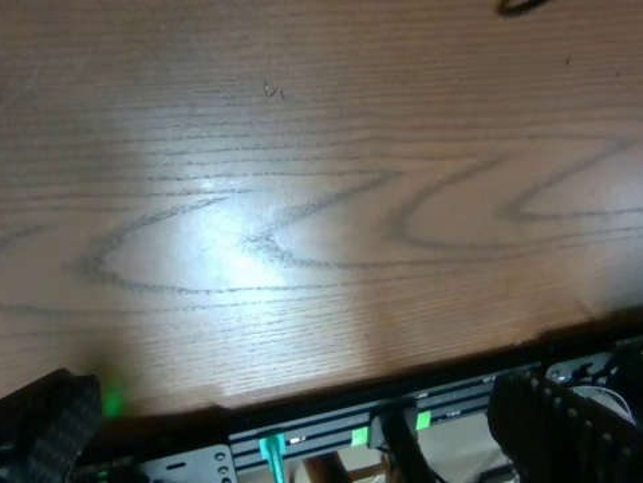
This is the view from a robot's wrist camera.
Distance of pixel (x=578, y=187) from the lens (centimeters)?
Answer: Looks like 34.8 cm.
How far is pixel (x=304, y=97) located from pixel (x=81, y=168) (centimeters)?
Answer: My estimate is 13.2 cm.
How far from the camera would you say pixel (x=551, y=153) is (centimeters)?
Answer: Pixel (x=551, y=153) sits about 32.3 cm away.
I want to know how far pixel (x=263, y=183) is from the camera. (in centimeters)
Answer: Roughly 27.1 cm from the viewpoint.
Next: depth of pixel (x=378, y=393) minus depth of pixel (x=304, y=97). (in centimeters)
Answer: About 14.2 cm further away.
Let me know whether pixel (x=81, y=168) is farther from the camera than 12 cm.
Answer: Yes
